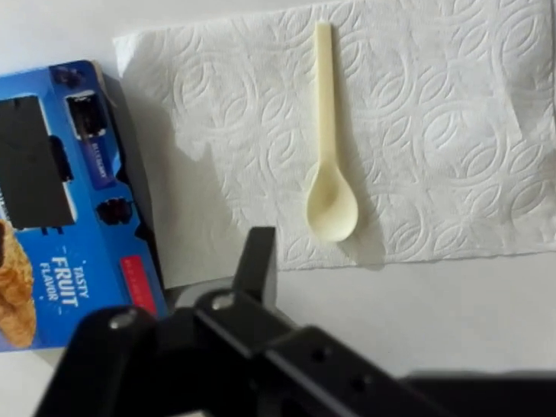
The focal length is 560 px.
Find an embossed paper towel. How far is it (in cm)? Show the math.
Location: (441, 44)
Endpoints: (142, 150), (553, 109)
Apparent span = √((553 − 142)² + (150 − 109)²) = 413 px
Actual span ≈ 27.3 cm
Depth = focal length × actual span ÷ apparent span = 560 × 27.3 ÷ 413 = 37.0 cm
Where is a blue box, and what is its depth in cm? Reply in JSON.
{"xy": [1, 143], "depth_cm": 36.6}
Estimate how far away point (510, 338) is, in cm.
39.6
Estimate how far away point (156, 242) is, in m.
0.404
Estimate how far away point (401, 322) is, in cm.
40.7
